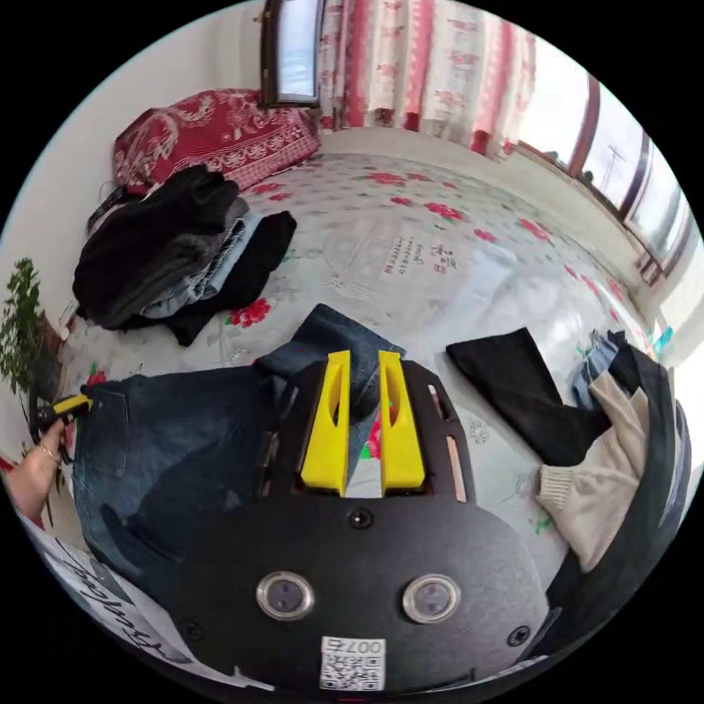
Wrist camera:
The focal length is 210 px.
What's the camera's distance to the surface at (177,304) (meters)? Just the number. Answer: 0.434
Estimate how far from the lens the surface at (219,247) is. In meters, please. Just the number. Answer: 0.446
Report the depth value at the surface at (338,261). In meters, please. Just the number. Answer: 0.637
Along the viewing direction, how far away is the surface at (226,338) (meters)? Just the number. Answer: 0.485
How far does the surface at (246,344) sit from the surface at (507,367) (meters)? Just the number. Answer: 0.656
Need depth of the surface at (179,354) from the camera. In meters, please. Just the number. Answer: 0.459
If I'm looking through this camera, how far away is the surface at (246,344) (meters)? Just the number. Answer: 0.476
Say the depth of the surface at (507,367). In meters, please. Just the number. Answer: 0.432
